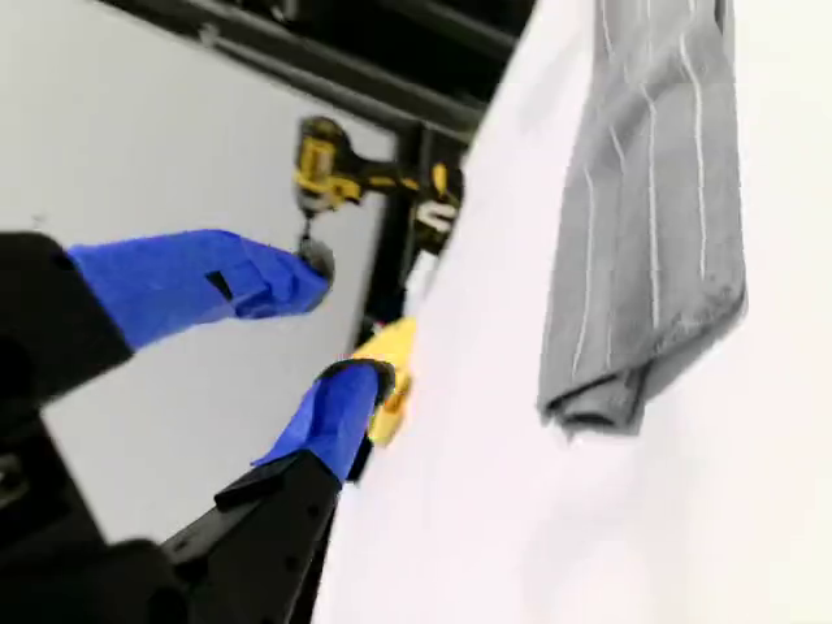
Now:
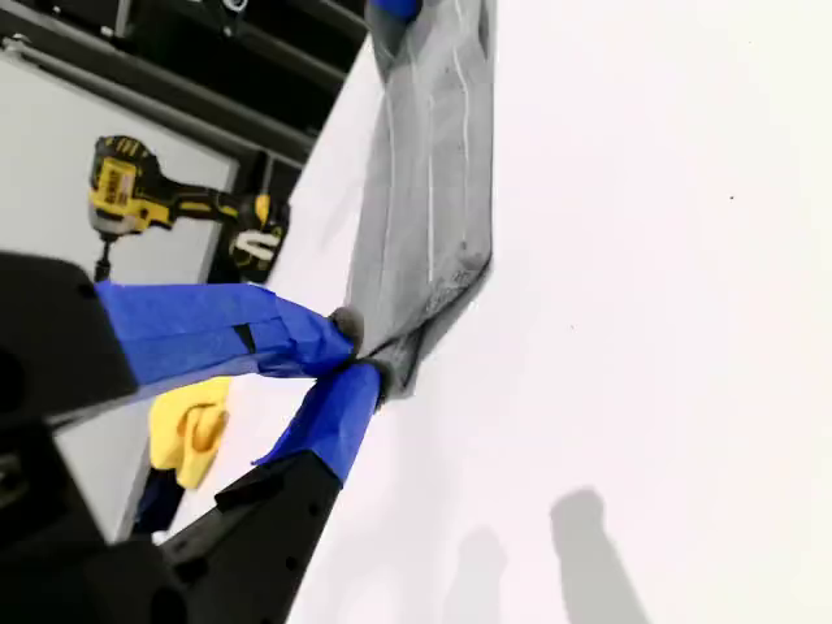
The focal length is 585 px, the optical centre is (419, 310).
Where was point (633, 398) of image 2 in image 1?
out of view
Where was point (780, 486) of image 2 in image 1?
out of view
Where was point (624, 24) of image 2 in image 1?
out of view
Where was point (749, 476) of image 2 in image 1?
out of view
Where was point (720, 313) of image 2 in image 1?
out of view
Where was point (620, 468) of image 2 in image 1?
out of view
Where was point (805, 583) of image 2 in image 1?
out of view
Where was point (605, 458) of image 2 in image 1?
out of view
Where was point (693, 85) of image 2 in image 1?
out of view
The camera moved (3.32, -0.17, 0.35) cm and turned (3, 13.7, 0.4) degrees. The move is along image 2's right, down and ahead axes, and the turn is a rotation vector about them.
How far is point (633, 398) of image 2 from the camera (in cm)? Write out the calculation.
In image 1: out of view, so can't triangulate
Depth ≈ 16.1 cm
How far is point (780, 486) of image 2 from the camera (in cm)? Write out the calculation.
In image 1: out of view, so can't triangulate
Depth ≈ 12.2 cm
